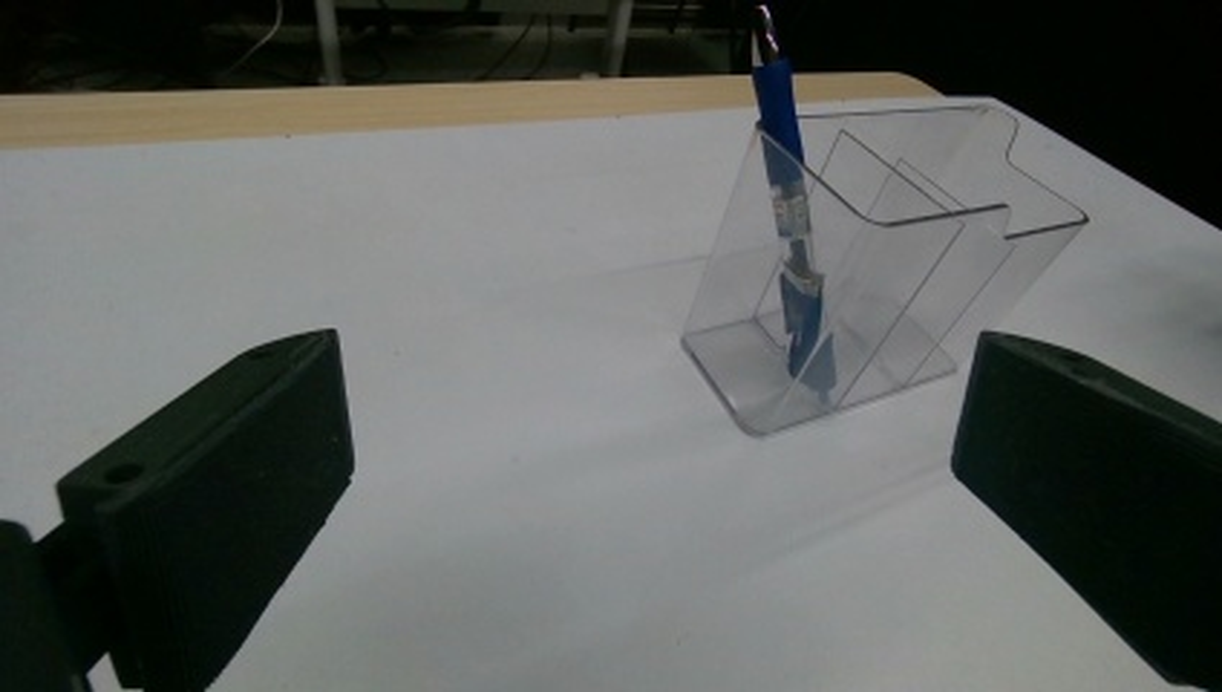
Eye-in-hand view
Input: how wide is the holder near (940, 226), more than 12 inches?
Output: no
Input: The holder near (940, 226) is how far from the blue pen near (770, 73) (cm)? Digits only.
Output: 6.9
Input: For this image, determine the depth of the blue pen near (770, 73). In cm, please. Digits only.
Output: 19.3
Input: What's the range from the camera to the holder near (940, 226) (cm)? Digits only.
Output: 18.6
